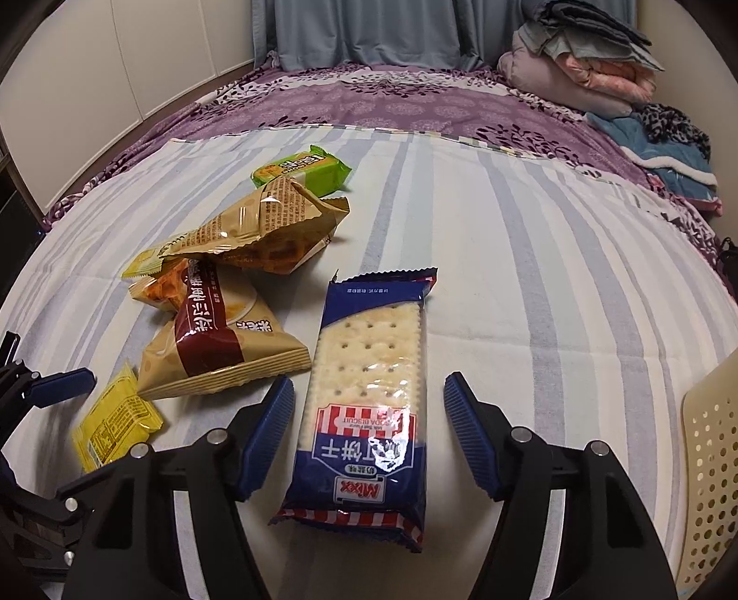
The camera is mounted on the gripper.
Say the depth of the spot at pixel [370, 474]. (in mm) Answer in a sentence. In this image, the depth of the spot at pixel [370, 474] is roughly 84 millimeters.
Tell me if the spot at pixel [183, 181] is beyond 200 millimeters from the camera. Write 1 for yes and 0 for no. 1
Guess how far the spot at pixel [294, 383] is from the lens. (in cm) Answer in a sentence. The spot at pixel [294, 383] has a depth from the camera of 12.8 centimeters.
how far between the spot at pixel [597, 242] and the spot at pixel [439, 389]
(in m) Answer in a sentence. The distance of the spot at pixel [597, 242] from the spot at pixel [439, 389] is about 0.198 meters.
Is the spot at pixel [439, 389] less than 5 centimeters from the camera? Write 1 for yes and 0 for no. 0
